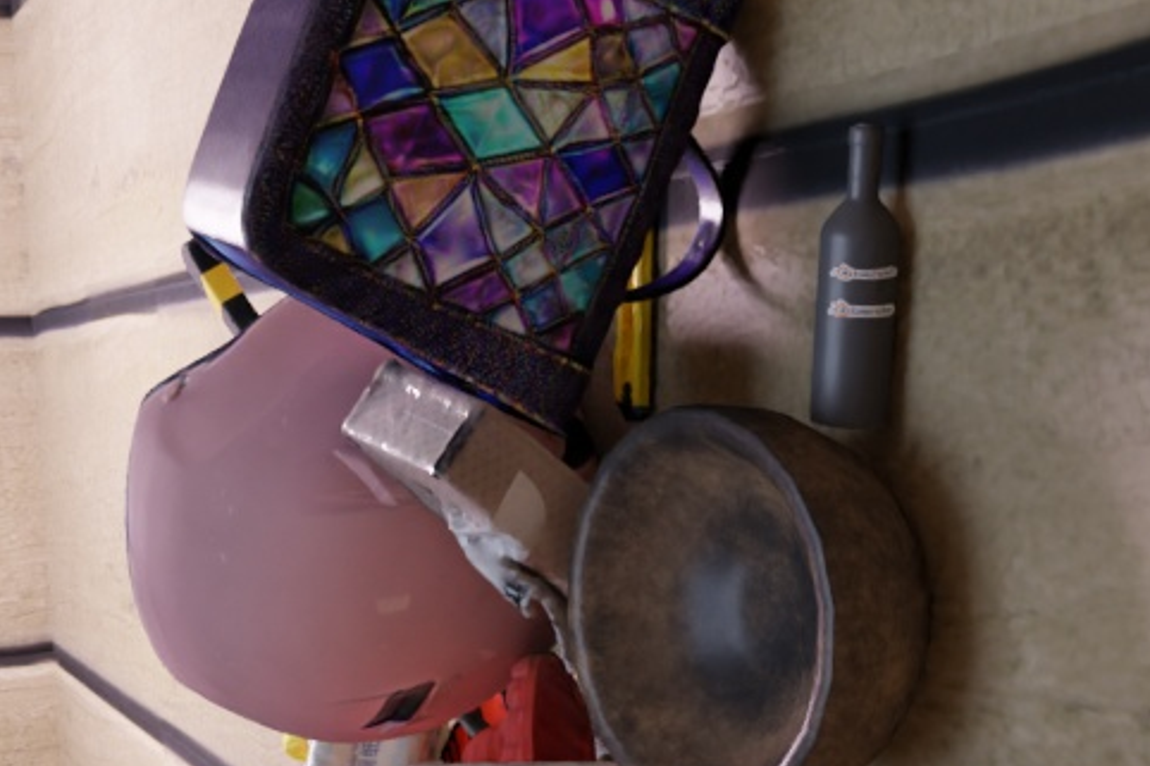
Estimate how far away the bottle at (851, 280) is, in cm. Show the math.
Opposite edges: (872, 123), (849, 440)
Actual size ≈ 12.0 cm
Size in the image = √((872 − 849)² + (440 − 123)²) = 318 px
Focal length ≈ 2190 px
Distance = focal length × actual size / size in the image = 2190 × 12.0 / 318 = 82.6 cm
